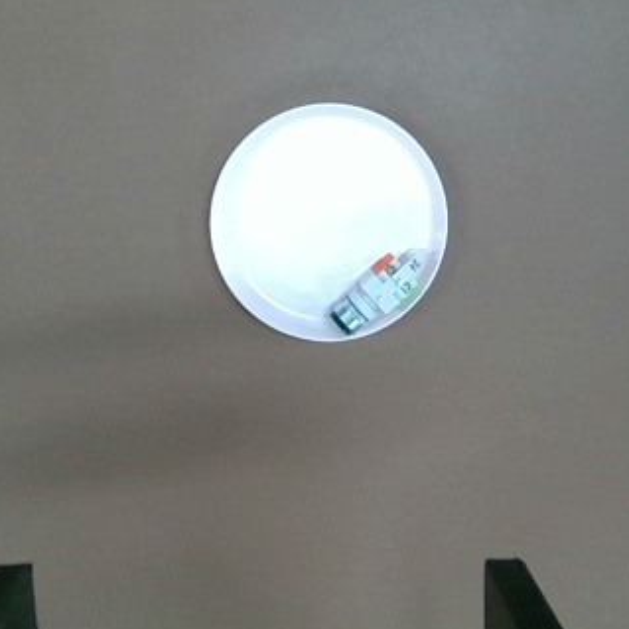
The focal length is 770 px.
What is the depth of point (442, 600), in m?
0.666
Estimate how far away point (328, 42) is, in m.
0.586
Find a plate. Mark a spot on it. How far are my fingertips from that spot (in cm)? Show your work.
Where the fingertips would meet: pixel (259, 576), depth ~ 16.4 cm
Plate: pixel (330, 188), depth ~ 60.0 cm
Ahead = object depth - fingertip depth = 60.0 - 16.4 = 43.6 cm
Right of the fingertips ~ 2.7 cm
Down from the fingertips ~ -14.7 cm
Distance = sqrt(ahead**2 + right**2 + down**2) = sqrt(43.6**2 + 2.7**2 + (-14.7)**2) = 46.1 cm
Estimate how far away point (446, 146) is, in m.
0.599
